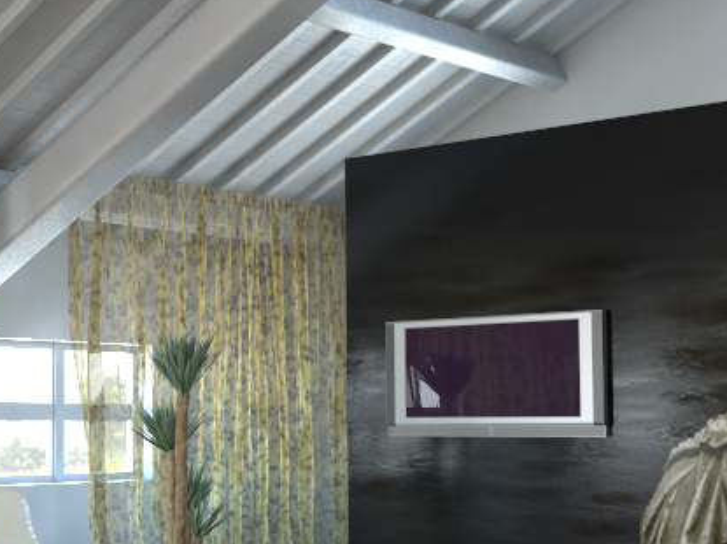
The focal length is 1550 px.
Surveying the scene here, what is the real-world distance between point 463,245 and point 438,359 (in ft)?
2.08

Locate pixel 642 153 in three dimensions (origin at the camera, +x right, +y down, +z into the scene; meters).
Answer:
(1.37, -0.59, 8.00)

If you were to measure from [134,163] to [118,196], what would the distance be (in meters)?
7.00

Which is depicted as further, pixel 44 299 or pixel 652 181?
pixel 44 299

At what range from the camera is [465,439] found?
8.50 metres

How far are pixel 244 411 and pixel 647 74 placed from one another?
26.9 feet

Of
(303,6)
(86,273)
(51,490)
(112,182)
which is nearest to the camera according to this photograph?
(303,6)

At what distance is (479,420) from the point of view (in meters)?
8.40

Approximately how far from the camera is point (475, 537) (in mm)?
8421

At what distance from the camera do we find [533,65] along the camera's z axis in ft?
32.5

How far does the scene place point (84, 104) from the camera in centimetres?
854

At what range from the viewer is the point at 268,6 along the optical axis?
7.45 metres

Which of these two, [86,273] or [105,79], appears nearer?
[105,79]

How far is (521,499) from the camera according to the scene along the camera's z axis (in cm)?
827

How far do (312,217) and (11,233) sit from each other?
9.41 m

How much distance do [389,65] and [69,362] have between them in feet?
9.37

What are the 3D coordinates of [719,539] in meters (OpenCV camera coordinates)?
(1.68, 1.28, 7.61)

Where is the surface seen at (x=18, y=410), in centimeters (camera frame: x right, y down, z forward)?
(-221, 89, 976)

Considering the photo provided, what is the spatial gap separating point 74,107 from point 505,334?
266 cm

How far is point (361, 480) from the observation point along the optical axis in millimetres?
8898

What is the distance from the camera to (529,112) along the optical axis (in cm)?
1039

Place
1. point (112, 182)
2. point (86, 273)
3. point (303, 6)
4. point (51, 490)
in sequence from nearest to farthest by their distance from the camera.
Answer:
1. point (303, 6)
2. point (112, 182)
3. point (51, 490)
4. point (86, 273)
